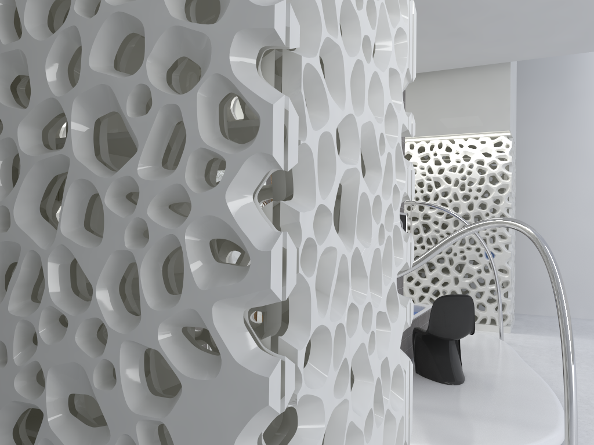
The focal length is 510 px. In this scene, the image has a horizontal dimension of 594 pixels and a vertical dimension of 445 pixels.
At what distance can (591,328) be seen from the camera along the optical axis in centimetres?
852

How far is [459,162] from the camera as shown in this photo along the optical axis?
901cm

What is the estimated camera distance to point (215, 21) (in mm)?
1861

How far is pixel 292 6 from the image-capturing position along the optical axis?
122 cm

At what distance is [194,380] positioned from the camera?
1.13m

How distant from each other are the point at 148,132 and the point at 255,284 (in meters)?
0.45

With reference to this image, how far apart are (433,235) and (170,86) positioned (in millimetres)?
7740

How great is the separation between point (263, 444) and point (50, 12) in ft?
4.43

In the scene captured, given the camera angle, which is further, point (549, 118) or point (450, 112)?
point (549, 118)

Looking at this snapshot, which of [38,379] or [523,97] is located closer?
[38,379]

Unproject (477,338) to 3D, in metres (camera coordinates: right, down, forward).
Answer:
(2.42, 1.55, 6.90)

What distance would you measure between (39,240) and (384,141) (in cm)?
112

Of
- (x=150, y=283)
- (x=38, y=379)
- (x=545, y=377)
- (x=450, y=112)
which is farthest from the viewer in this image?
(x=450, y=112)

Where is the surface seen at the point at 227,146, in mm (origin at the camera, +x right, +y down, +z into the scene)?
(-152, -166, 1129)

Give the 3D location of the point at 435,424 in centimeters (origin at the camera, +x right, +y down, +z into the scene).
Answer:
(102, 148, 377)

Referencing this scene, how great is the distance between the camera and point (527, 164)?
10.0 metres

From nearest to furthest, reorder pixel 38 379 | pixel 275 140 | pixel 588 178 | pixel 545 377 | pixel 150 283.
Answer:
pixel 275 140 → pixel 150 283 → pixel 38 379 → pixel 545 377 → pixel 588 178

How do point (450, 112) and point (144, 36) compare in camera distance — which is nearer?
point (144, 36)

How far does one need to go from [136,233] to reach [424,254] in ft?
8.26

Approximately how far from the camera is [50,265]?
134 centimetres

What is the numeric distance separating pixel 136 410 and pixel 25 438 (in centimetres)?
55

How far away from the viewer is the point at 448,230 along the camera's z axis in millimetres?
8484

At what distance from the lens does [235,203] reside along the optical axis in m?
1.11
